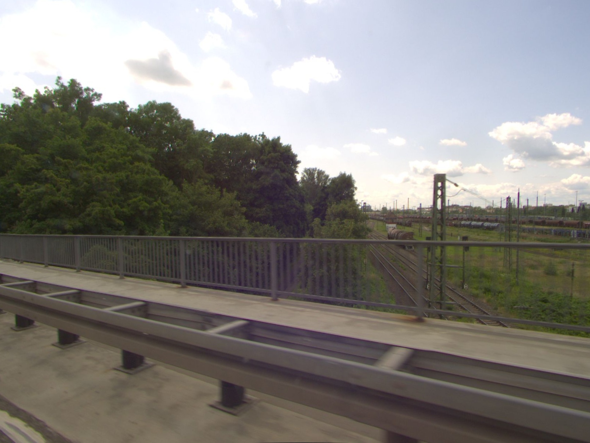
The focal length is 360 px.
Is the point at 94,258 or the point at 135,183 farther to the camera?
the point at 135,183

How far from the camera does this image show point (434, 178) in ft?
47.1

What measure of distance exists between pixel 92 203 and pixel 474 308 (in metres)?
35.5

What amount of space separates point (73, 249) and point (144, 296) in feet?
17.0

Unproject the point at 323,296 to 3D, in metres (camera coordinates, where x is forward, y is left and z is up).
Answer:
(20.18, -1.57, -4.06)

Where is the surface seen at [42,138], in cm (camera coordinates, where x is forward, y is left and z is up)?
(2602, 1785, 561)

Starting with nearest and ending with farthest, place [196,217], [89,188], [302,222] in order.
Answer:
[89,188], [196,217], [302,222]

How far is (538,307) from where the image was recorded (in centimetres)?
3311

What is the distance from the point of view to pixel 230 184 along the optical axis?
57.8m

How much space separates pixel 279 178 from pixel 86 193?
32493 millimetres

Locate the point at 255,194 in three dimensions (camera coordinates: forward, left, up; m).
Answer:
(53.35, 5.83, 3.82)

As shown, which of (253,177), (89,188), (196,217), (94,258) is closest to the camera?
(94,258)

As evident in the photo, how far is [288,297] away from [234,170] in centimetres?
2501

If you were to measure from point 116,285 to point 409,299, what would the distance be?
3785 cm

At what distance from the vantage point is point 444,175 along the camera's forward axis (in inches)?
554

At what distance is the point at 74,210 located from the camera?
2111 cm

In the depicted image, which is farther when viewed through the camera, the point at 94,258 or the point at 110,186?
the point at 110,186

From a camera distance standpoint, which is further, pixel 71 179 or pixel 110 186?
pixel 71 179

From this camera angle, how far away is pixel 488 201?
14.1 meters

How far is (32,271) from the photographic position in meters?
10.4

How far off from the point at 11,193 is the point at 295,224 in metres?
41.3

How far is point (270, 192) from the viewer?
53050mm

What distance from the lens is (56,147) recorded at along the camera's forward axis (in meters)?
24.8
